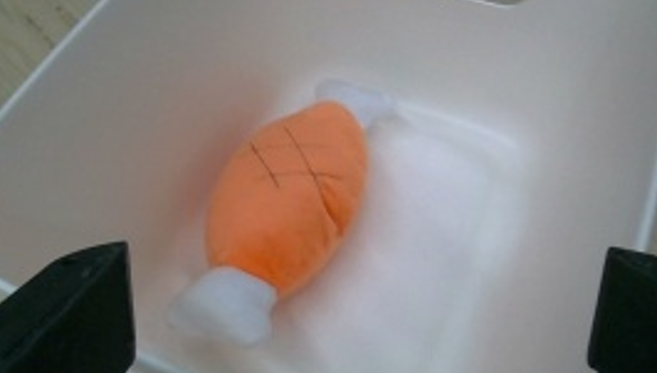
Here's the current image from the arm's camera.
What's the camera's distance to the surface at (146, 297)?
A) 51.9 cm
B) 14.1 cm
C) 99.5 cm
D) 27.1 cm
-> D
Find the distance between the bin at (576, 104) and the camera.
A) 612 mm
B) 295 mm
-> B
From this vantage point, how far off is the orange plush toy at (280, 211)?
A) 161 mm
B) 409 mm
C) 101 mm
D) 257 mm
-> D
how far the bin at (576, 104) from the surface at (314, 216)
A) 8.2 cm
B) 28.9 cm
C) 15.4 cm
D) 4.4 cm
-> C
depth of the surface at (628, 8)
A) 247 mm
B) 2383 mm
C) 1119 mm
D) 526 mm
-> A
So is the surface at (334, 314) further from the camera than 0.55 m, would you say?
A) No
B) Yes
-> A
